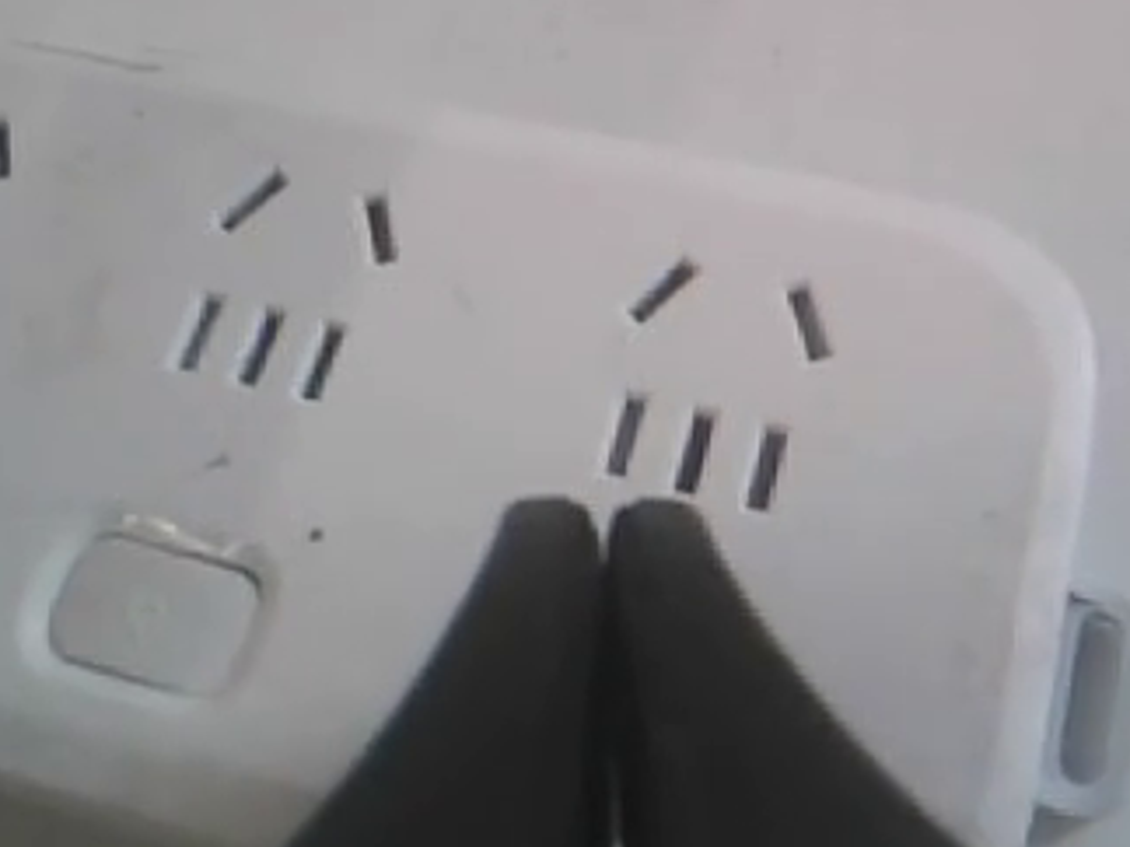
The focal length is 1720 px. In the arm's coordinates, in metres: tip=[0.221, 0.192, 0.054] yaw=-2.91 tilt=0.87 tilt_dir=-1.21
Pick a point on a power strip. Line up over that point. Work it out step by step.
Power strip: at (295, 407)
Where the gripper would land: (623, 770)
Error right in the image ≈ -0.024 m
Error up in the image ≈ 0.022 m
Image right, in the arm's axes = (cos(yaw), sin(yaw)) = (cos(-2.91), sin(-2.91)) = (-0.973, -0.230)
Image up, in the arm's axes = (-sin(yaw), cos(yaw)) = (0.230, -0.973)
Move = error right * image right + error up * image up = -0.024 * (-0.973, -0.230) + 0.022 * (0.230, -0.973) = (0.028, -0.016) m
New position = tip + move = (0.221, 0.192) + (0.028, -0.016) = (0.249, 0.176) m
Length of the move = sqrt(0.028^2 + (-0.016)^2) = 0.032 m
Lined up already (within 0.02 m)? 0.032 >= 0.02, so no
